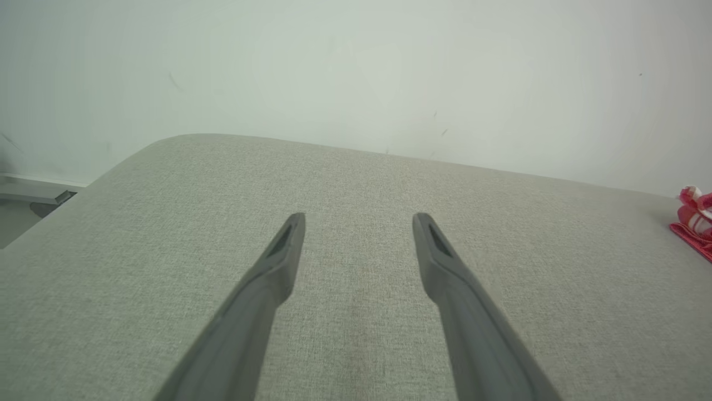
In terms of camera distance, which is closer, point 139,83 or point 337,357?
point 337,357

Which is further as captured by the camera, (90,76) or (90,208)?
(90,76)

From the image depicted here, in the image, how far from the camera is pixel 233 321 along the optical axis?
0.209 feet

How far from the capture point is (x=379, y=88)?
538 millimetres

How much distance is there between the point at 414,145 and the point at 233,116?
15.26 inches

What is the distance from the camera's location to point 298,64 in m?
0.51

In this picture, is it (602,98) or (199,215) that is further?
(602,98)

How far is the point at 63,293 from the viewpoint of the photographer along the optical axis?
17.7cm

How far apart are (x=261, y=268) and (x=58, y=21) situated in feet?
2.39

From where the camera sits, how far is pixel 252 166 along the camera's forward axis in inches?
13.03

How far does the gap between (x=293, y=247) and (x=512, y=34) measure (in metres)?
0.60

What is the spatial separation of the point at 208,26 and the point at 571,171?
0.84m

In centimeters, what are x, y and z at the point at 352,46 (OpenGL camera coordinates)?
(-0.1, 27.2, -50.0)

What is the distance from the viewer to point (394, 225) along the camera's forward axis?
0.26 m

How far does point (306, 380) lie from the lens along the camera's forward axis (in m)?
0.15

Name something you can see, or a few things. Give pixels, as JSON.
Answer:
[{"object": "garment", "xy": [695, 219]}]

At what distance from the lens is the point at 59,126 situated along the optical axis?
560 mm

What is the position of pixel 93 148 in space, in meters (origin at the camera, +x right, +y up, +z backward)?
(-0.582, 0.100, -0.589)
